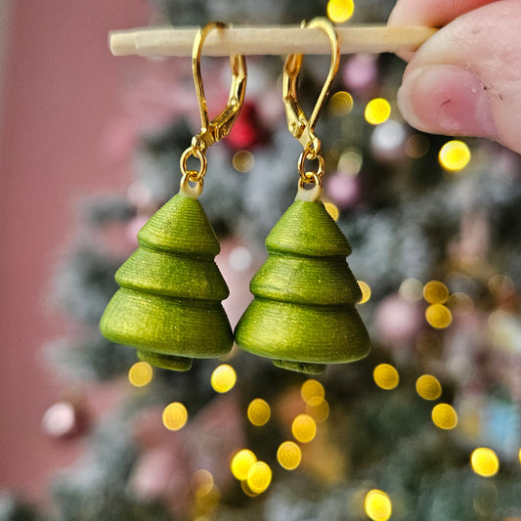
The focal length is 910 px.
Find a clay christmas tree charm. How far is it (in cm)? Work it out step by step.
Location: (172, 290)
Endpoints: (164, 367), (182, 191)
Size in the image = sqrt((182 - 164)**2 + (367 - 191)**2) = 177 px
Actual size ~ 2.1 cm
Distance = focal length * actual size / size in the image = 910 * 2.1 / 177 = 10.8 cm
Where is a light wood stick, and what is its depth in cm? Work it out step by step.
Location: (268, 40)
Endpoints: (109, 43), (435, 31)
Size in the image = sqrt((435 - 109)**2 + (43 - 31)**2) = 326 px
Actual size ~ 4.0 cm
Distance = focal length * actual size / size in the image = 910 * 4.0 / 326 = 11.2 cm
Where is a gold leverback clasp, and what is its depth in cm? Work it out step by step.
Location: (290, 91)
Endpoints: (304, 150), (320, 18)
Size in the image = sqrt((320 - 304)**2 + (150 - 18)**2) = 133 px
Actual size ~ 1.7 cm
Distance = focal length * actual size / size in the image = 910 * 1.7 / 133 = 11.6 cm
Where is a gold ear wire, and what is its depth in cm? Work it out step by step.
Location: (221, 119)
Endpoints: (195, 195), (225, 23)
Size in the image = sqrt((225 - 195)**2 + (195 - 23)**2) = 175 px
Actual size ~ 2.3 cm
Distance = focal length * actual size / size in the image = 910 * 2.3 / 175 = 12.0 cm
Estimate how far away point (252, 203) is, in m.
0.156
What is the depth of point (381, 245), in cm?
14.7
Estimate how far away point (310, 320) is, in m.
0.107
